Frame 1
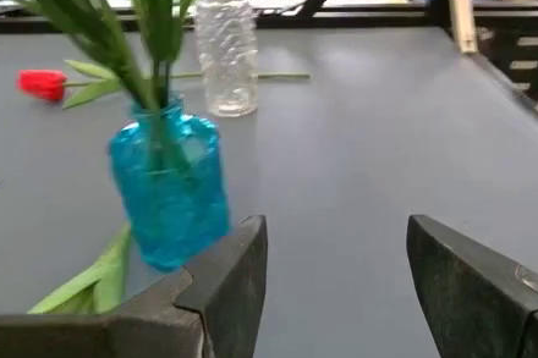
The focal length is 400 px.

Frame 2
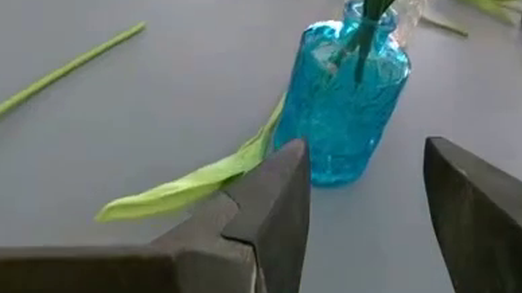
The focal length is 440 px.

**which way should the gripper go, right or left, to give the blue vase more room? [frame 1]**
Right

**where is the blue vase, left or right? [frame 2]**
Right

